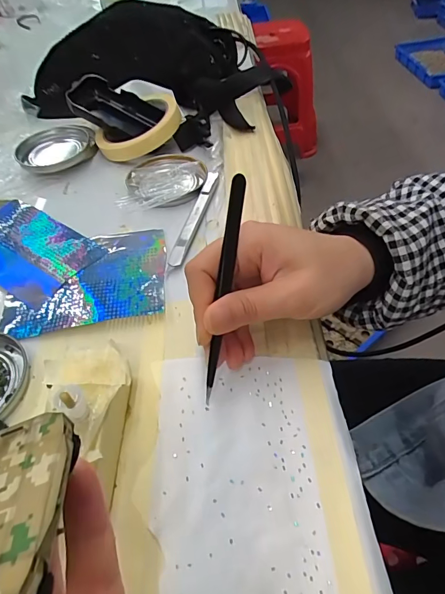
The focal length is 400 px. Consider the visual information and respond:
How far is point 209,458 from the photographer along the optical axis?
220mm

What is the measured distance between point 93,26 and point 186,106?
5.53 inches

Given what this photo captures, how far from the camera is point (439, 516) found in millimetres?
273

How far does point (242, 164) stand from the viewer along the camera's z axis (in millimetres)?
408

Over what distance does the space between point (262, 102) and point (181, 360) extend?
383mm

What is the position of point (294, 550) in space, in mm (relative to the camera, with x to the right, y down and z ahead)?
(34, 120, 189)

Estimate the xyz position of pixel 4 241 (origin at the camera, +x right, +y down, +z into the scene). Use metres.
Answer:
(-0.186, -0.047, 0.340)

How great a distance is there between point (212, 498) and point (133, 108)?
413mm

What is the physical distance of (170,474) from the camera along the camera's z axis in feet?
0.71

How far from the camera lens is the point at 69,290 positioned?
30.6 centimetres

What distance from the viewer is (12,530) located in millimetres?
90

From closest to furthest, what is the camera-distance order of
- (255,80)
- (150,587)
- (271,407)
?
(150,587) → (271,407) → (255,80)

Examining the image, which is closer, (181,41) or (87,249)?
(87,249)

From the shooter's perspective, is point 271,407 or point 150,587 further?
point 271,407

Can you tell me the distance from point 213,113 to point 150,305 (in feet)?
1.00

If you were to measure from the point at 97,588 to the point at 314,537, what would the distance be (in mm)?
110

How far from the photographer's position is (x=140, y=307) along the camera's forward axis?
0.29 metres

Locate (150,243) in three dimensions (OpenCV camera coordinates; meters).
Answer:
(-0.061, -0.046, 0.340)

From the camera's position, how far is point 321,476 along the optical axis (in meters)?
0.21

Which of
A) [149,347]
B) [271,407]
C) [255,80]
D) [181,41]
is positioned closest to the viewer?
[271,407]

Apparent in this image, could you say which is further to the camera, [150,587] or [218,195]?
[218,195]

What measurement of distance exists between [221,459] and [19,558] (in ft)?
0.48

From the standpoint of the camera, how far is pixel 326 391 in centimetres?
24.2
